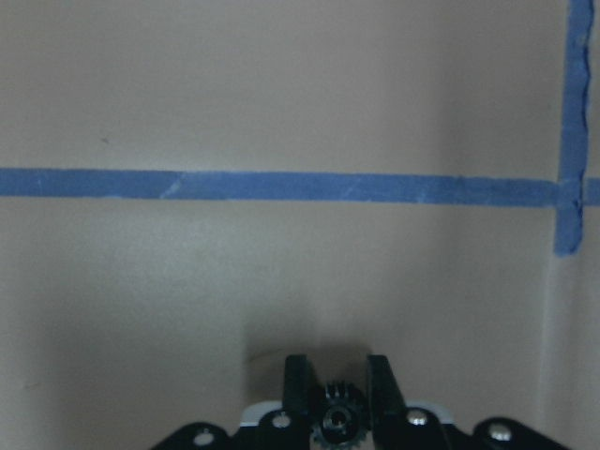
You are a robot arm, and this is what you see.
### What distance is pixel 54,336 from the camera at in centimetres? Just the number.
15.8

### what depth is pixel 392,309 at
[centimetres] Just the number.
15.6

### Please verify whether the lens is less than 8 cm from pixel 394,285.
No.

